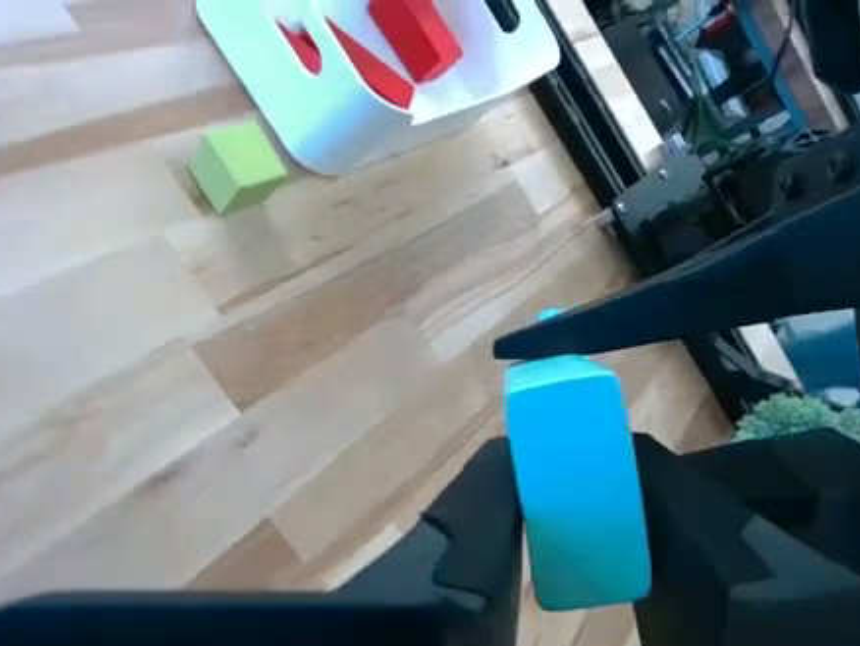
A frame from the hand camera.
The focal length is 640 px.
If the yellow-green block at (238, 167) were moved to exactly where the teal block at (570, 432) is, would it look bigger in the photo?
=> yes
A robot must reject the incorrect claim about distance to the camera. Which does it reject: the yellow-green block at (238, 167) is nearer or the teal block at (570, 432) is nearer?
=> the yellow-green block is nearer
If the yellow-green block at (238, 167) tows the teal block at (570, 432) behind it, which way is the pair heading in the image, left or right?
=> left
